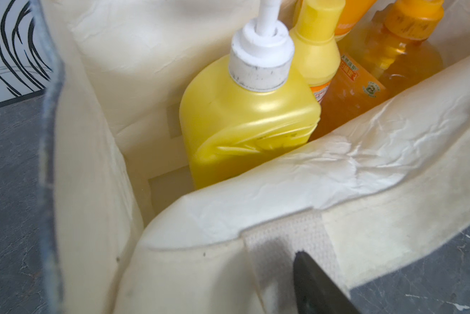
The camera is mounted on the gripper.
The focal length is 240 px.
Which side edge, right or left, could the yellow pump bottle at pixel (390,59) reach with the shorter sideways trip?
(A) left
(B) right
(B) right
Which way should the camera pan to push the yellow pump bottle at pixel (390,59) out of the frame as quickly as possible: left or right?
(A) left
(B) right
(A) left
